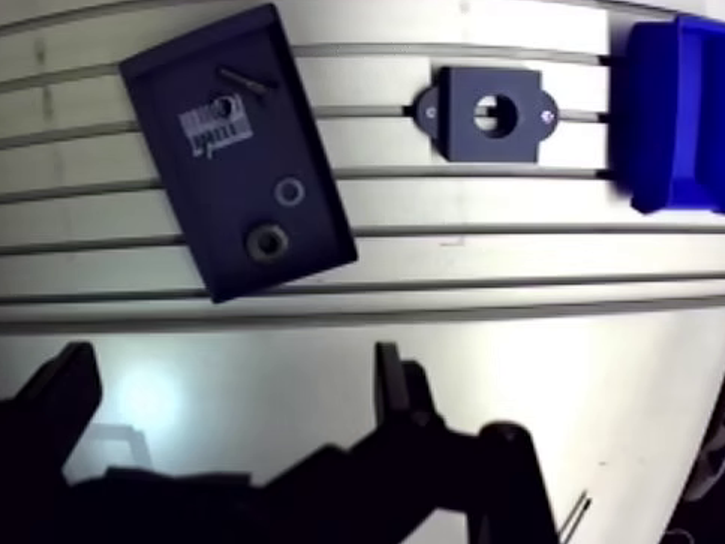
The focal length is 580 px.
The distance from the camera to the surface at (429, 27) is 41.8 cm.
The range from the camera to the surface at (120, 41) is 40.2 cm.
Of the surface at (241, 378) and the surface at (593, 42), nearest the camera position is the surface at (593, 42).
Along the camera's viewing axis, the surface at (465, 204) is 47.4 cm out.
From the viewpoint of this photo, the surface at (372, 140) is 45.0 cm away.
